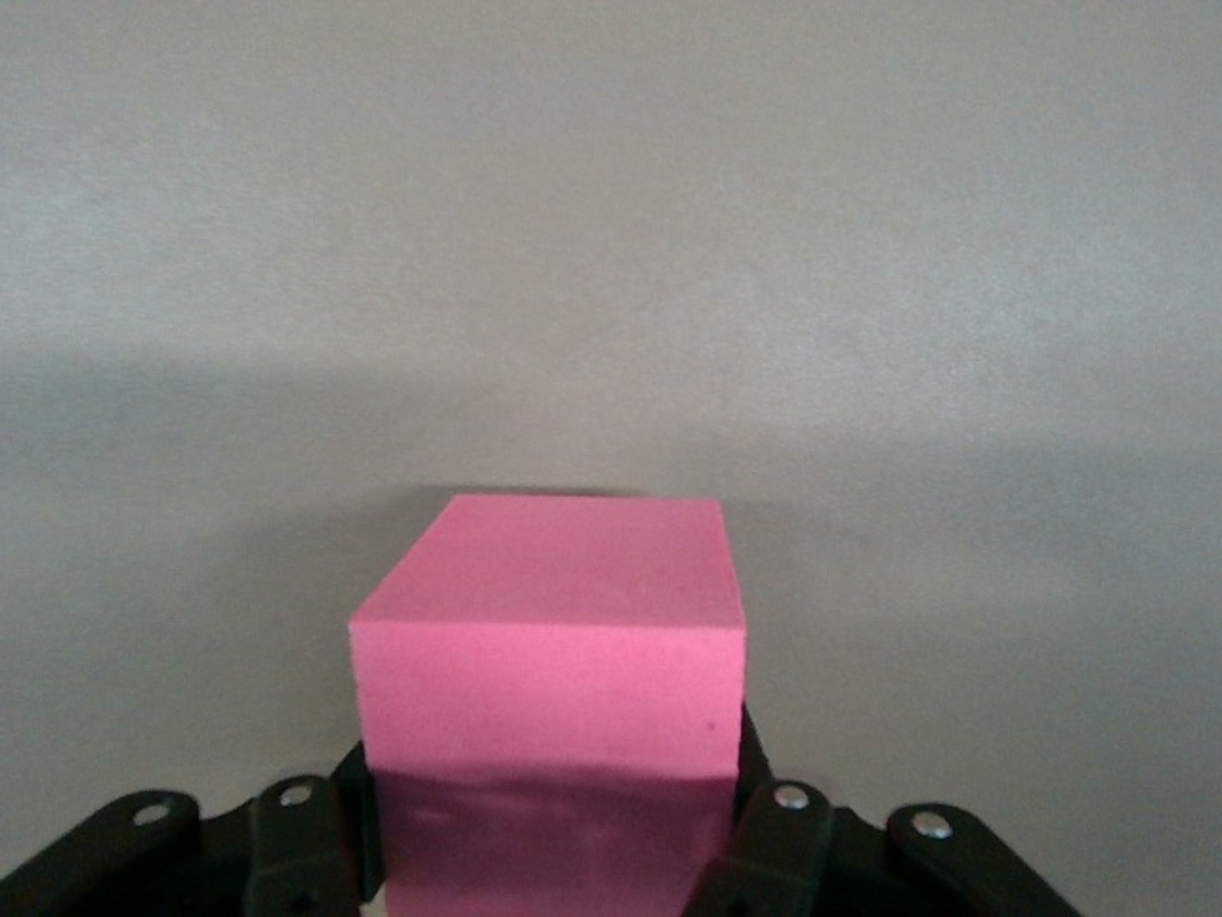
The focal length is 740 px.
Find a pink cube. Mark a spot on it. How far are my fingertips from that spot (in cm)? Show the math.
Where the fingertips would meet: pixel (570, 746), depth ≈ 16.4 cm
Pink cube: pixel (548, 654), depth ≈ 10.7 cm
Ahead = object depth - fingertip depth = 10.7 - 16.4 = -5.7 cm
Right of the fingertips ≈ 0.0 cm
Down from the fingertips ≈ -3.5 cm
Straight-line distance = √(ahead² + right² + down²) = √((-5.7)² + 0.0² + (-3.5)²) = 6.7 cm
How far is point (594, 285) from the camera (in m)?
0.189
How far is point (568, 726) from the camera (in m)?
0.110
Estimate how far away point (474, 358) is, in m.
0.190
